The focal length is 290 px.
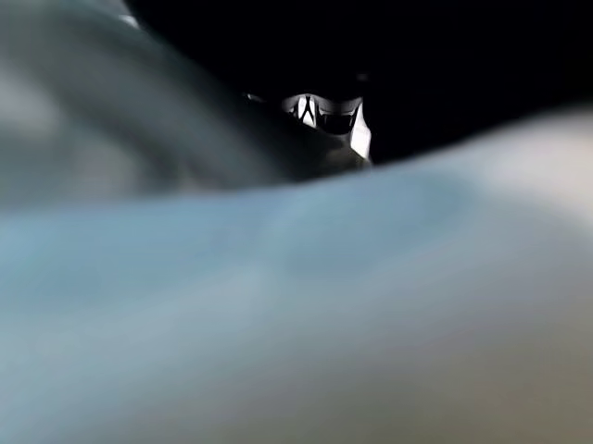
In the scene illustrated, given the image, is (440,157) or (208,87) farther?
(208,87)

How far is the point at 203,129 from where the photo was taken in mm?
84

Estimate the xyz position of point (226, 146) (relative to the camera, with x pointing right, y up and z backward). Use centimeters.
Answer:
(-2.3, 2.7, -8.6)

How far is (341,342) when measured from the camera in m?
0.049

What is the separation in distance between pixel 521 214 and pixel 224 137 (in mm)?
77

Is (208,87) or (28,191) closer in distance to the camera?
(28,191)

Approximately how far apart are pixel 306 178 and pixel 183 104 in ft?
0.139

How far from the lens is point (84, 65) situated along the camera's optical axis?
7.4 cm

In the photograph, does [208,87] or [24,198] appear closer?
[24,198]

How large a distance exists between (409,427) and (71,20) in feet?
0.378

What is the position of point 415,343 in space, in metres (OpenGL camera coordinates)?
(0.019, -0.018, -0.048)

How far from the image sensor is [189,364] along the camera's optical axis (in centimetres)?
4.8

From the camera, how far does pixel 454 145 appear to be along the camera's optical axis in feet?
0.325

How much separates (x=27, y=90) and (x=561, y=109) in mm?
132

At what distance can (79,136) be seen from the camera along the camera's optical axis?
0.228ft

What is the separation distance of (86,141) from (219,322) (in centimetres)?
5.7

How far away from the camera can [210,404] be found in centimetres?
4.6

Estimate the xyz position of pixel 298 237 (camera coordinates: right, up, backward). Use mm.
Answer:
(-1, 0, -60)

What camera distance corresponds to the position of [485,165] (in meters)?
0.061

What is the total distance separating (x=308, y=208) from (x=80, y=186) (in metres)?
0.053

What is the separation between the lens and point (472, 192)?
59 millimetres
